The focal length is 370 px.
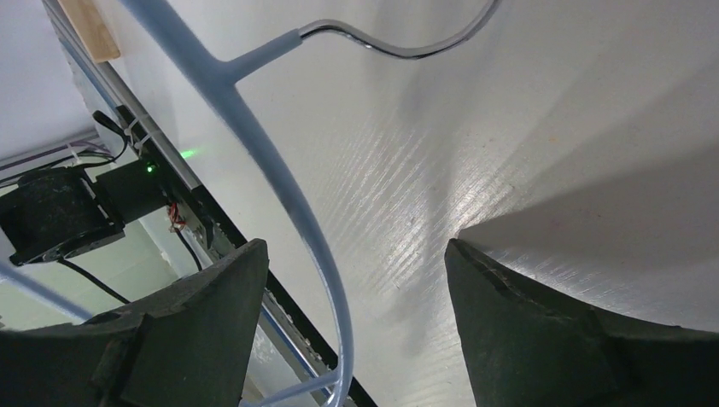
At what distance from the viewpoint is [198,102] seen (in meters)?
0.271

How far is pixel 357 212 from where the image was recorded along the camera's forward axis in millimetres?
188

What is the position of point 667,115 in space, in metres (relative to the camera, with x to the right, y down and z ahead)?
(0.068, -0.019, 0.080)

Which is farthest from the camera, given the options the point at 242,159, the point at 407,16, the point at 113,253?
the point at 113,253

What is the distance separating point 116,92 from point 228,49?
0.332m

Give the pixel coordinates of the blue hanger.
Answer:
(283, 170)

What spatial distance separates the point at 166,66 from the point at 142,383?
283 mm

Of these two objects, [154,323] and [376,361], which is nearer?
[154,323]

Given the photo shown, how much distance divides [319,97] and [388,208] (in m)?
0.059

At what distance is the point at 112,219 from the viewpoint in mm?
400

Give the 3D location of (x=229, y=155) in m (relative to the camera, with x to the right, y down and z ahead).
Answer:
(-0.098, -0.036, 0.276)

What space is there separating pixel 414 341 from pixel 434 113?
5.44 inches

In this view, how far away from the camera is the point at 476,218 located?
13.4 cm

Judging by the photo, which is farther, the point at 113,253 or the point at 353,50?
the point at 113,253

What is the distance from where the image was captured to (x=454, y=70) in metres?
0.112

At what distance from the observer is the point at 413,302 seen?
0.624 ft

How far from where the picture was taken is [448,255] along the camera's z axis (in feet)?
0.474

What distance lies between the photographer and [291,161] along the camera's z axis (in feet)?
0.697
